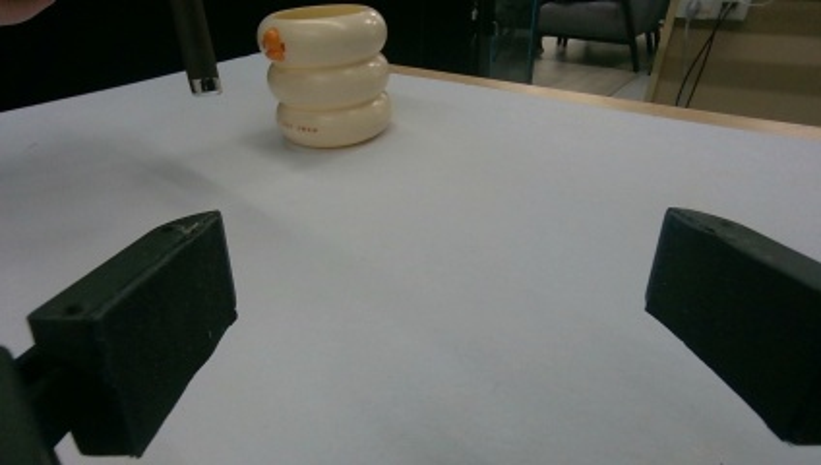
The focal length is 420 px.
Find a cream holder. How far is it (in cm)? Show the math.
Pixel: (328, 74)
Endpoints: (267, 79), (387, 73)
Size in pixels = √((387 − 267)² + (79 − 73)²) = 120 px
Actual size ≈ 9.8 cm
Distance from the camera = focal length × actual size / size in pixels = 420 × 9.8 / 120 = 34.3 cm
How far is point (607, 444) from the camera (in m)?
0.142
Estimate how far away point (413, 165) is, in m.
0.327
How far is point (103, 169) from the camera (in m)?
0.351
